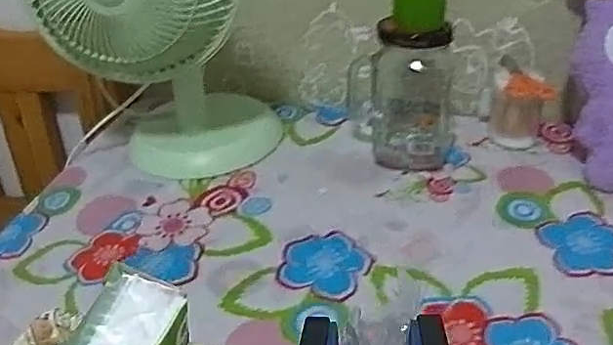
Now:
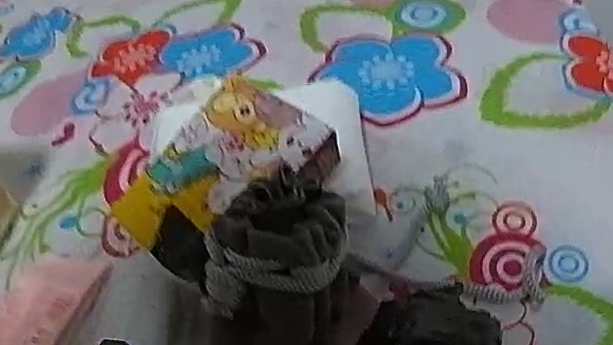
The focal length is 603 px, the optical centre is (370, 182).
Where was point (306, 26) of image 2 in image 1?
[609, 332]
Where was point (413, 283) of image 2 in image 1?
out of view
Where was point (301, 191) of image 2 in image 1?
out of view
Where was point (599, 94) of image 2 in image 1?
out of view
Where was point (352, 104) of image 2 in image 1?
out of view
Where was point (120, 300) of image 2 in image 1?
out of view
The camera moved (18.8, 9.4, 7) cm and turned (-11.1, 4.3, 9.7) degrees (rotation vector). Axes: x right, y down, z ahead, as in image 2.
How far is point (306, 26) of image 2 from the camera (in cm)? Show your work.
Match in image 1: (609, 332)
Lens distortion: too large to triangulate
Depth by eye ≈ 35.2 cm
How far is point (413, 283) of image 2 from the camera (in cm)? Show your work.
Match in image 1: out of view, so can't triangulate
Depth by eye ≈ 20.9 cm
